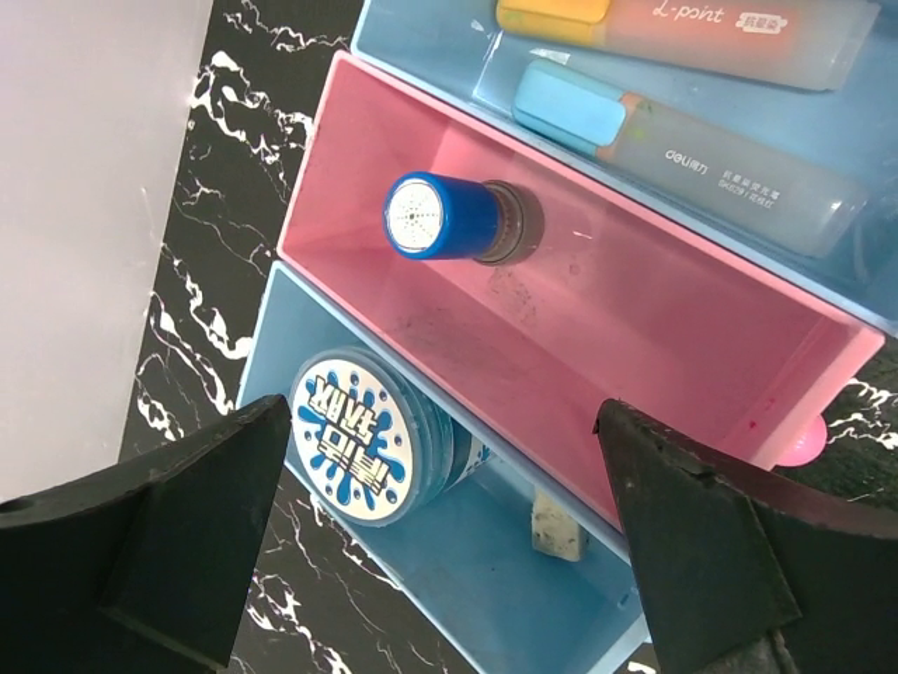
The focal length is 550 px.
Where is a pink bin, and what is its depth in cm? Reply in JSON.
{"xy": [702, 325], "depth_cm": 18.9}
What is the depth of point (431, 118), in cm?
22.2
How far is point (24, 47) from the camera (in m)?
0.267
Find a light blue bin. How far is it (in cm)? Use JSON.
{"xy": [462, 605], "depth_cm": 19.2}
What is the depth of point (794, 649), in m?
0.069
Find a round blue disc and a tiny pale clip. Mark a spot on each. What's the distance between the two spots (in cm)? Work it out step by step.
Round blue disc: at (351, 438), depth ≈ 19.0 cm
Tiny pale clip: at (557, 527), depth ≈ 21.6 cm
Difference across the image ≈ 8.6 cm
Depth difference = 21.6 − 19.0 = 2.6 cm
Total distance = √(difference across the image² + depth difference²) = √(8.6² + 2.6²) = 9.0 cm
